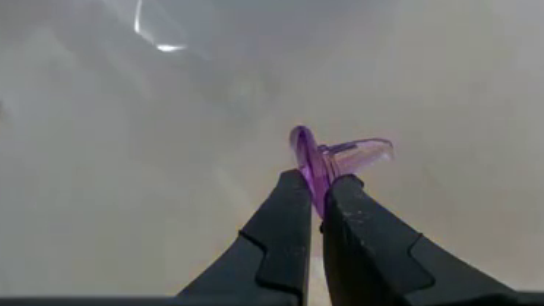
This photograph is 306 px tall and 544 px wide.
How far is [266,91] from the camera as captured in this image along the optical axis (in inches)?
9.60

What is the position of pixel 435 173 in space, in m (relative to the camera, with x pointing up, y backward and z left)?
(-0.009, -0.217, -0.075)

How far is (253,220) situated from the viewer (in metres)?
0.08

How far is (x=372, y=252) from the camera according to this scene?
71mm

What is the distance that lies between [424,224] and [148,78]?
0.540ft

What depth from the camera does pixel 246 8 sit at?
251 millimetres

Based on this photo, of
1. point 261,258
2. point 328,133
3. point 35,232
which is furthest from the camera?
point 35,232

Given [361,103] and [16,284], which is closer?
[361,103]

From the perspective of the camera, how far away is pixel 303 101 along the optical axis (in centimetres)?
23.8

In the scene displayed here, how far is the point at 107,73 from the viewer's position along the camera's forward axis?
10.78 inches

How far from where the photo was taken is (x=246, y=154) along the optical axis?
245 mm

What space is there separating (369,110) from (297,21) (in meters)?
0.06

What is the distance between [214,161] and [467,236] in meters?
0.13

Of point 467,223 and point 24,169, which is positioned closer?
point 467,223

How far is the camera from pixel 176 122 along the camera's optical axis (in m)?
0.26

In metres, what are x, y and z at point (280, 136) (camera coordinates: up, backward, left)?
(0.008, -0.240, -0.004)

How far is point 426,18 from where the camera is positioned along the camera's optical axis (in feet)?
0.73

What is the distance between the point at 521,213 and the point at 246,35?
0.513ft

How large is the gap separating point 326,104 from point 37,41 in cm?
18.7

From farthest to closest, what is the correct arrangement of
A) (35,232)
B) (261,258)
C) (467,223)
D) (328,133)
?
(35,232) → (328,133) → (467,223) → (261,258)

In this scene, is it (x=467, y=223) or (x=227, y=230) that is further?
(x=227, y=230)

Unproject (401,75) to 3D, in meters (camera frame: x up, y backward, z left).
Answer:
(0.037, -0.224, -0.062)

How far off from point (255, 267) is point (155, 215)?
201 mm
